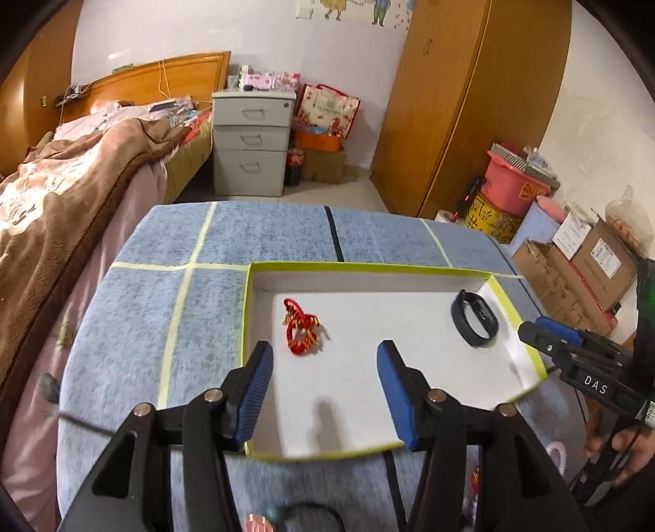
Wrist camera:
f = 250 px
Find the distance between the point at (149,222) and the camera. I need it in millimetres. Roughly is fine. -> 255 mm
Taking depth into account, what's the distance between the point at (245,274) and the point at (149,222), in millimetres? Roughly is fine. -> 162 mm
When you look at this picture and think about how far things are from the camera, which would you say is nearer, the point at (318,97) or the point at (440,100)? -> The point at (440,100)
What's the distance between the point at (440,100) and the point at (342,199), in millimetres? Roughly is fine. -> 805 mm
